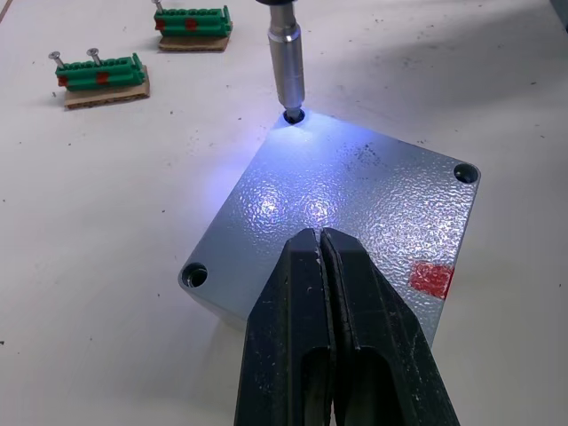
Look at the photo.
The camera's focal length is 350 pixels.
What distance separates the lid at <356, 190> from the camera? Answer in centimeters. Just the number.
11.5
